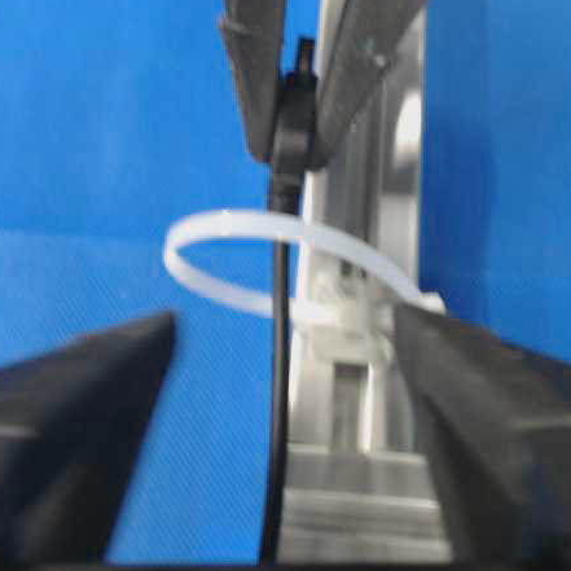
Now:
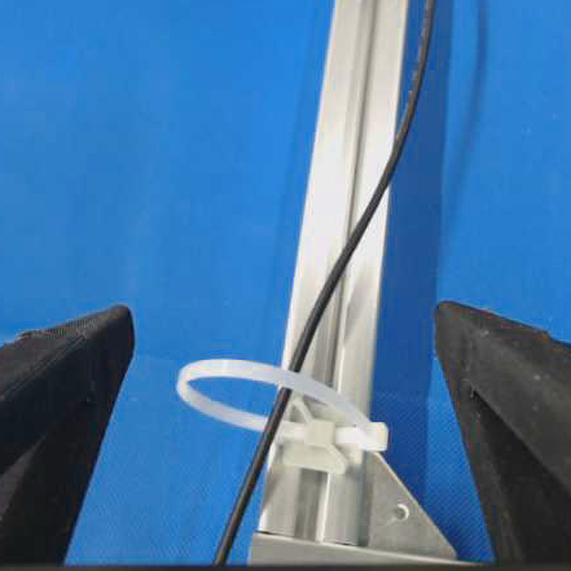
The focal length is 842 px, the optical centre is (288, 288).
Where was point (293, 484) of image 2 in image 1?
[326, 383]
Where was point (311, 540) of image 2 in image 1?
[352, 451]
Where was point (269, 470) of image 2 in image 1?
[298, 370]
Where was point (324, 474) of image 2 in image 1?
[363, 367]
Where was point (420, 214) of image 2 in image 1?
[461, 50]
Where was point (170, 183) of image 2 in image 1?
[151, 34]
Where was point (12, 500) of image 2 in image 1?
on the gripper
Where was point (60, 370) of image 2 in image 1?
on the gripper
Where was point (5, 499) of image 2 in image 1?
on the gripper
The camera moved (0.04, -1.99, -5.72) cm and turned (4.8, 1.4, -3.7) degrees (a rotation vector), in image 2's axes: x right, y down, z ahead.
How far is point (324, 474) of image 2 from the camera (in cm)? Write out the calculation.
Same point in image 1: (363, 367)
Lens distortion: small
With the camera's turn undone = (363, 367) rotated by (-4.8, -1.4, 3.7) degrees = (335, 443)
Parallax in y = 443 - 474 = -31 px
Pixels from centre = 443 - 288 = 155 px
Depth = (focal length · move down - pixels from centre · move ahead) / parallax = (842 · (-1.99) - 155 · (-5.72)) / (-31) = (-1675.58 - (-886.6)) / (-31) = -788.98 / (-31) = 25.5 cm
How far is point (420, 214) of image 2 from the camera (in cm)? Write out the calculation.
Same point in image 1: (461, 50)
Lens distortion: small
With the camera's turn undone = (461, 50) rotated by (-4.8, -1.4, 3.7) degrees = (449, 136)
Parallax in y = 136 - 214 = -78 px
Pixels from centre = 136 - 288 = -152 px
Depth = (focal length · move down - pixels from centre · move ahead) / parallax = (842 · (-1.99) - (-152) · (-5.72)) / (-78) = (-1675.58 - 869.44) / (-78) = -2545.02 / (-78) = 32.6 cm
